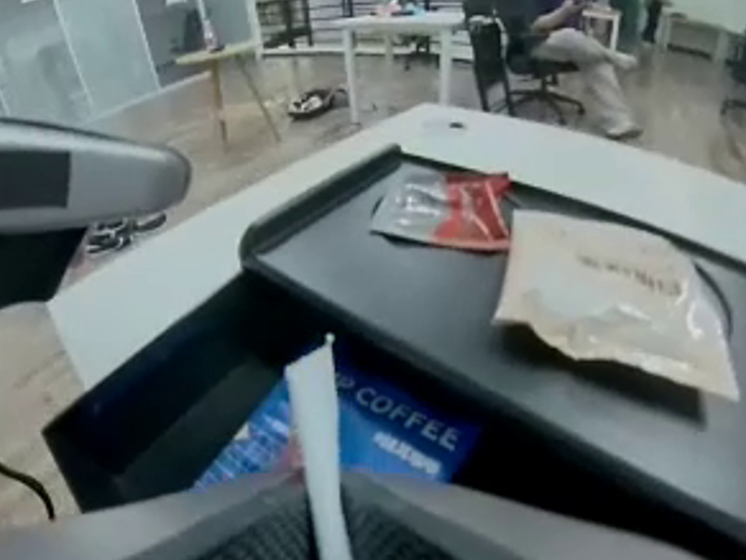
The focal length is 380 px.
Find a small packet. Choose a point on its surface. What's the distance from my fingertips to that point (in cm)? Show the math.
Where the fingertips would meet: pixel (309, 458), depth ≈ 10.7 cm
Small packet: pixel (458, 210), depth ≈ 19.6 cm
Ahead = object depth - fingertip depth = 19.6 - 10.7 = 8.9 cm
Right of the fingertips ≈ 7.3 cm
Down from the fingertips ≈ -8.8 cm
Total distance = √(ahead² + right² + down²) = √(8.9² + 7.3² + (-8.8)²) = 14.5 cm
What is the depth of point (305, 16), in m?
4.727
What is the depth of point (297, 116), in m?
3.054
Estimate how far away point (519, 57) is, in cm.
236.8
